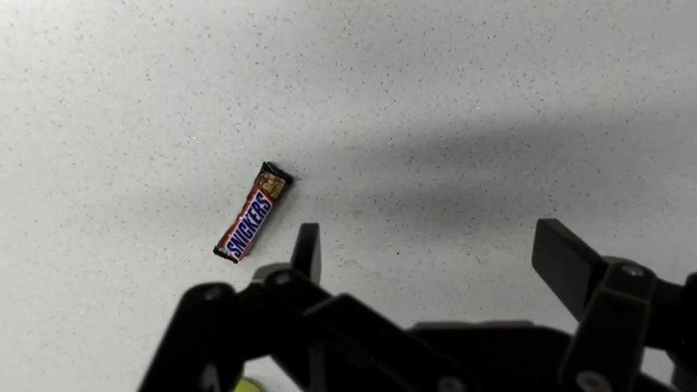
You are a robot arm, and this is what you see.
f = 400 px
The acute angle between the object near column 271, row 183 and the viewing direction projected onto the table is 35 deg.
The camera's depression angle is 69 deg.
